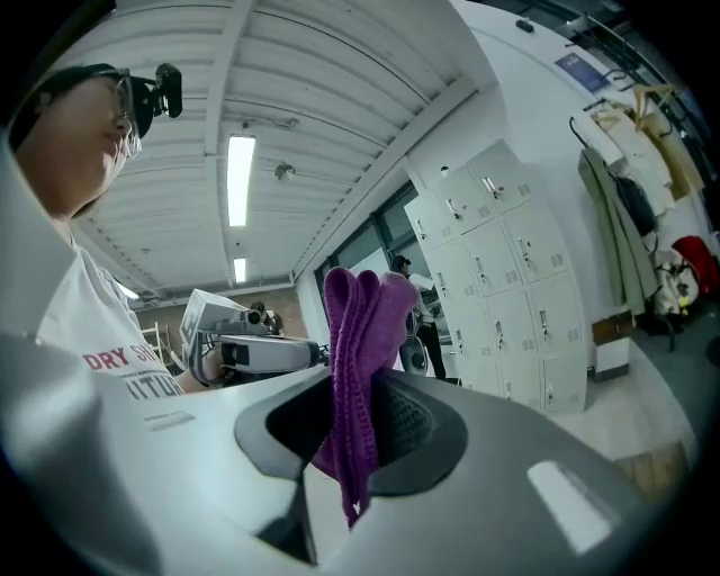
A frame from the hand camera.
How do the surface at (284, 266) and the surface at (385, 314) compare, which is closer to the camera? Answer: the surface at (385, 314)
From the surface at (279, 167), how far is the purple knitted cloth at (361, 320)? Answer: 1.81 metres
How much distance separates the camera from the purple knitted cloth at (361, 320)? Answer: 0.10 metres
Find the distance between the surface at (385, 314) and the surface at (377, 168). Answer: 2.52 metres
